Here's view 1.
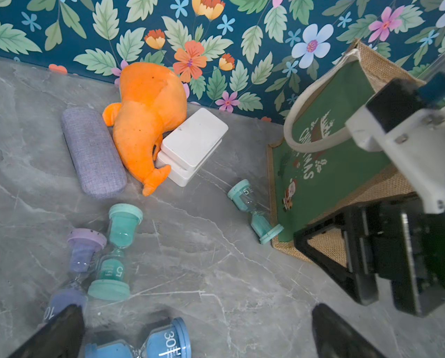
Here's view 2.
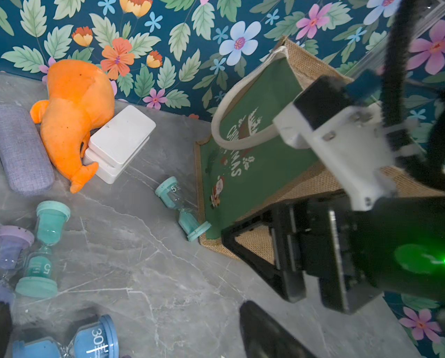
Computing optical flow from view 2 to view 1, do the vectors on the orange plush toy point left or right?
right

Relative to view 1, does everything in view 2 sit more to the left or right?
left

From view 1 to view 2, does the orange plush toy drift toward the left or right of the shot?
left

